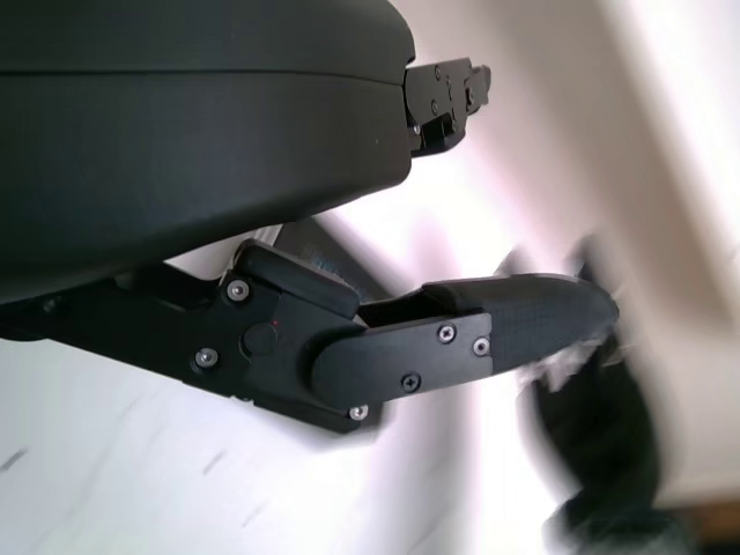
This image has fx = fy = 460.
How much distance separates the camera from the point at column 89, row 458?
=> The z-distance from the camera to the point at column 89, row 458 is 0.167 meters.
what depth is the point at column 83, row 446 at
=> The distance between the lens and the point at column 83, row 446 is 0.167 meters.
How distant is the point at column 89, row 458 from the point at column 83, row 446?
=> The actual distance between the point at column 83, row 446 and the point at column 89, row 458 is close to 0.005 meters.
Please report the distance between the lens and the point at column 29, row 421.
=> From where the picture was taken, the point at column 29, row 421 is about 0.158 meters away.
